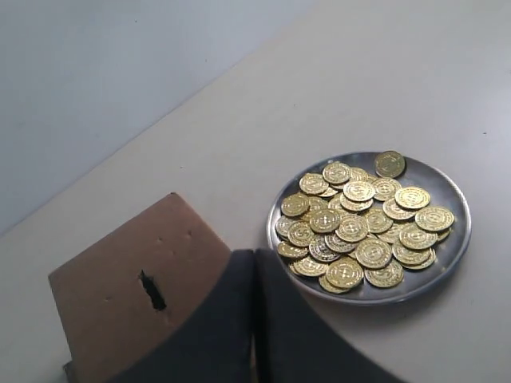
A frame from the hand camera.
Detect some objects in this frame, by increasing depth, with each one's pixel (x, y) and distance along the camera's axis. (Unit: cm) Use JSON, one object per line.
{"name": "gold coin", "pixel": [393, 274], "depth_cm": 36.6}
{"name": "gold coin", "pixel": [406, 256], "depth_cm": 37.5}
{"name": "gold coin", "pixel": [345, 273], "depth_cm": 37.7}
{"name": "gold coin", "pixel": [370, 253], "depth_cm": 38.7}
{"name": "gold coin", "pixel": [411, 236], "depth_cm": 38.8}
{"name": "gold coin", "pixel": [308, 266], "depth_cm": 39.2}
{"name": "gold coin", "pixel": [430, 219], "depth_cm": 39.6}
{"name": "gold coin", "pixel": [318, 250], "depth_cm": 40.5}
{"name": "gold coin", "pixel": [354, 228], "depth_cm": 41.3}
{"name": "gold coin", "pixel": [378, 222], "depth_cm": 41.4}
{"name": "round metal tray", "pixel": [443, 191], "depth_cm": 41.6}
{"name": "gold coin", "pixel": [390, 208], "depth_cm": 42.2}
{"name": "gold coin", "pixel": [415, 198], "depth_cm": 42.3}
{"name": "gold coin", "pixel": [300, 234], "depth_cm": 42.4}
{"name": "gold coin", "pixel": [386, 188], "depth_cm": 44.6}
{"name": "gold coin", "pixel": [358, 191], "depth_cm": 44.8}
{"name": "gold coin", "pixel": [295, 205], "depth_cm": 45.5}
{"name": "gold coin", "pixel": [388, 163], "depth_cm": 46.3}
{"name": "gold coin", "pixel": [311, 183], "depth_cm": 47.2}
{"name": "gold coin", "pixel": [338, 172], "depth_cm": 47.7}

